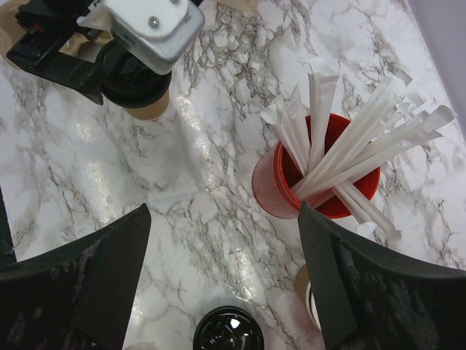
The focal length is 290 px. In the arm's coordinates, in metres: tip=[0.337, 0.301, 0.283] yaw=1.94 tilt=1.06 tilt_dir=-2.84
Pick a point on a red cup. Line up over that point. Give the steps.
Red cup: at (275, 174)
Where the gripper would land: (206, 224)
Offset right in the picture: about 0.064 m
Offset up in the picture: about 0.047 m
Picture right, in the arm's axes = (cos(yaw), sin(yaw)) = (cos(1.94), sin(1.94)) = (-0.361, 0.933)
Picture up, in the arm's axes = (-sin(yaw), cos(yaw)) = (-0.933, -0.361)
Move = offset right * picture right + offset up * picture up = 0.064 * (-0.361, 0.933) + 0.047 * (-0.933, -0.361) = (-0.067, 0.043) m
Goal = tip + move = (0.337, 0.301) + (-0.067, 0.043) = (0.270, 0.344) m
Distance to move = sqrt((-0.067)^2 + 0.043^2) = 0.080 m
Lined up before moving (within 0.02 m)? 0.080 >= 0.02, so no
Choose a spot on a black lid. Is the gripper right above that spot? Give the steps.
Black lid: at (228, 328)
Where the gripper would land: (206, 224)
Offset right in the picture: about 0.029 m
Offset up in the picture: about -0.131 m
Picture right, in the arm's axes = (cos(yaw), sin(yaw)) = (cos(1.94), sin(1.94)) = (-0.361, 0.933)
Picture up, in the arm's axes = (-sin(yaw), cos(yaw)) = (-0.933, -0.361)
Move = offset right * picture right + offset up * picture up = 0.029 * (-0.361, 0.933) + (-0.131) * (-0.933, -0.361) = (0.112, 0.074) m
Goal = tip + move = (0.337, 0.301) + (0.112, 0.074) = (0.449, 0.375) m
Distance to move = sqrt(0.112^2 + 0.074^2) = 0.134 m
Lined up (within 0.02 m)? 0.134 >= 0.02, so no
